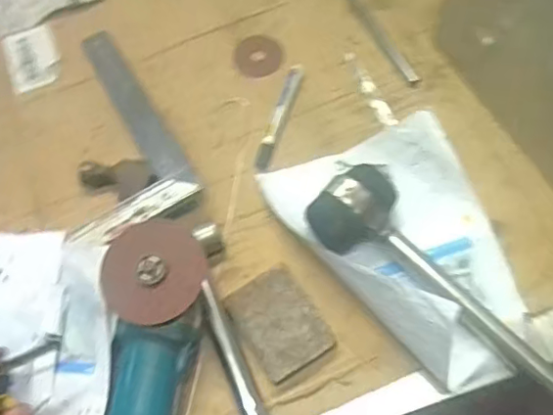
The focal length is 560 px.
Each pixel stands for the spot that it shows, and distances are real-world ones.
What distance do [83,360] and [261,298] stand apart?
17.9cm

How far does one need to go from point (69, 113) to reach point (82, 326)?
10.86 inches

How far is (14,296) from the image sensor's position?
1.913 ft

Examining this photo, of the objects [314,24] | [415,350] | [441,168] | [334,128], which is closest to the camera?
[415,350]

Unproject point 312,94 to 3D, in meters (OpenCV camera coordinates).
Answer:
(0.043, -0.135, 0.674)

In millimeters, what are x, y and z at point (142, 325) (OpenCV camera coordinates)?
(-120, 105, 504)

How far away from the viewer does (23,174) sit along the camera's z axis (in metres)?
0.653

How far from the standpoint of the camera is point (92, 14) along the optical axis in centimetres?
75.6

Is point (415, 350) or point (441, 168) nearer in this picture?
point (415, 350)

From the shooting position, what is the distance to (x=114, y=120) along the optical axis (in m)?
0.678

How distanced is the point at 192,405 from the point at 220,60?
41.0 cm

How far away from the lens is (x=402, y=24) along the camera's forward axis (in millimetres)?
707

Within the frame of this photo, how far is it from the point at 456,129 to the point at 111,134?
1.326 feet

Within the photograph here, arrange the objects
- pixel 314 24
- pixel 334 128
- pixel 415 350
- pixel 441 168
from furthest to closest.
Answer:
pixel 314 24
pixel 334 128
pixel 441 168
pixel 415 350

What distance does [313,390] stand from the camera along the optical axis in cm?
53.9

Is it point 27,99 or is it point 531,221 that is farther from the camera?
point 27,99

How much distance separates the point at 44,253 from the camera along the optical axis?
23.04 inches

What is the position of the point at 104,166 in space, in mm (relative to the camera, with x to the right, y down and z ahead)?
(-193, -46, 634)

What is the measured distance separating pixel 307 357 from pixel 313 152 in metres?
0.233

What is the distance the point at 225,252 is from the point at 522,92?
379 millimetres

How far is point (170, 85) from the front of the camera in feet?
2.269

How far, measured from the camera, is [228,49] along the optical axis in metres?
0.715
